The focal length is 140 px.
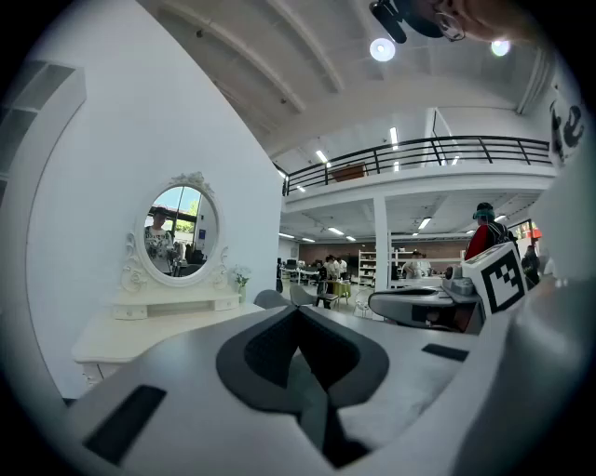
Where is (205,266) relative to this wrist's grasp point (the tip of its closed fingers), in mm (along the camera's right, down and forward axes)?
(-609, 132, 698)

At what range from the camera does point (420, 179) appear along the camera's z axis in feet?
6.967

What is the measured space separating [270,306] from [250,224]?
30.62 inches

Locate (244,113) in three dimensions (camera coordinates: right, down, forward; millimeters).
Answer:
(-1745, -4033, 3531)

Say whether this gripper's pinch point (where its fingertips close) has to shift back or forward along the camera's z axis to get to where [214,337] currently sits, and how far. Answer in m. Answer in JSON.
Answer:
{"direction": "back", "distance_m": 0.052}

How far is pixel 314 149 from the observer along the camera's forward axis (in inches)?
189.81

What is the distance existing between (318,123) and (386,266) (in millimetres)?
4333

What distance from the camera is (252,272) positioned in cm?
117.1

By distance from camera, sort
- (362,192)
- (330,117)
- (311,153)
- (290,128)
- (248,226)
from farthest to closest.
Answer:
(311,153) → (290,128) → (330,117) → (362,192) → (248,226)

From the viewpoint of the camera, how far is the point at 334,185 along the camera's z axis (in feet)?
10.251

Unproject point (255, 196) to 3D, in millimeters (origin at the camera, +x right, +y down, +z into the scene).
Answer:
(-389, -376, 1227)

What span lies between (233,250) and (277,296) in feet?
2.139

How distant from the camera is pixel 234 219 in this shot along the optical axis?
103.3 cm

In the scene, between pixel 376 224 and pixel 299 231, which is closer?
pixel 376 224

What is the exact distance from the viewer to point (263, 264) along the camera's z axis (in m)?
1.284

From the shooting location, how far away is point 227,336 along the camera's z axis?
2.39 inches

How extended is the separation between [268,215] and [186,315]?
1065mm

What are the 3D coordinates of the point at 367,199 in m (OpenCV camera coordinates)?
(1.462, -0.816, 2.758)

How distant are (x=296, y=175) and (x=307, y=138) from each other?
1.259m

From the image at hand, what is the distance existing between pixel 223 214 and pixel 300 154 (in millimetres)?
5287

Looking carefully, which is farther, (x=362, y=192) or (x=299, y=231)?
(x=299, y=231)

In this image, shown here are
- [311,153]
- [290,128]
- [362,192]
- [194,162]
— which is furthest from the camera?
[311,153]

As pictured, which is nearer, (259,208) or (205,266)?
(205,266)

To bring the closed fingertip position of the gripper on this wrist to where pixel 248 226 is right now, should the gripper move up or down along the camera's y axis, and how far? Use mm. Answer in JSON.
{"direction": "up", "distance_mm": 150}

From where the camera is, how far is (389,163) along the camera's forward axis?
287.5 cm

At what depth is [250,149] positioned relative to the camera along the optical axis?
1171 mm

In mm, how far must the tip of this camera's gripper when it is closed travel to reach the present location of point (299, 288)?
1739
